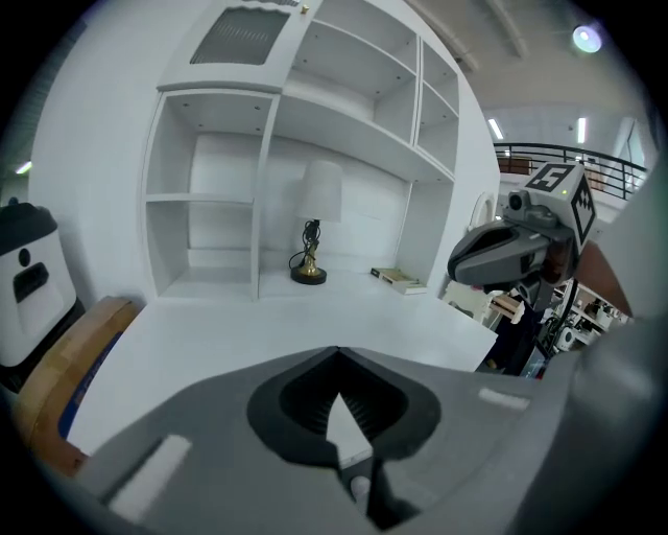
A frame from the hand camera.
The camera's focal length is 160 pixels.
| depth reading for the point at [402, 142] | 0.376 metres |
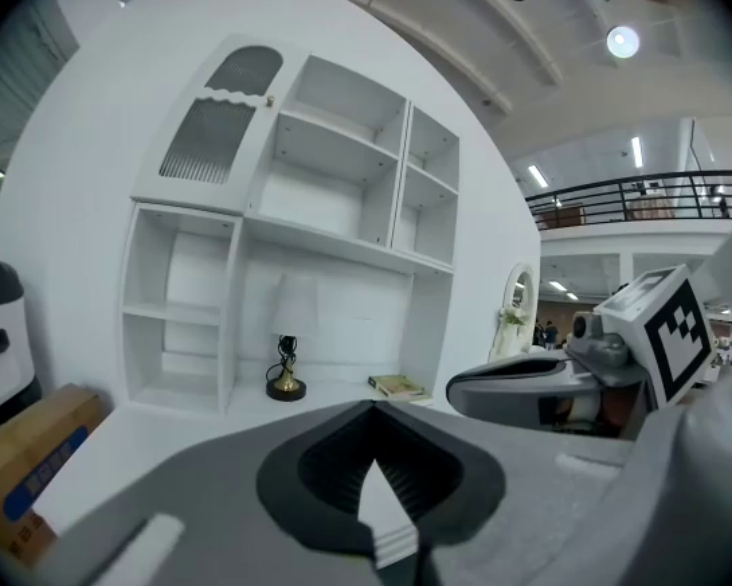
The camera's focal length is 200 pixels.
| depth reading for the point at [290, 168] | 0.676 metres |
